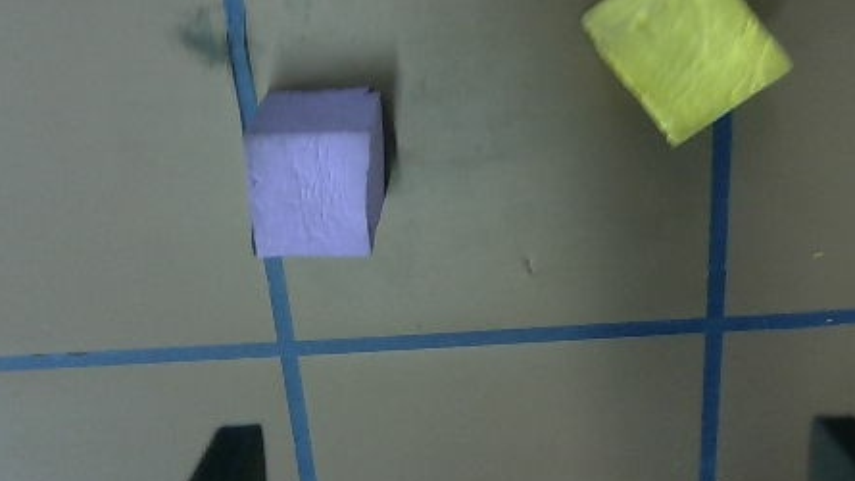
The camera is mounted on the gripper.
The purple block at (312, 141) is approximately 6 cm in width.
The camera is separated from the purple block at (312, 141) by 39 cm.
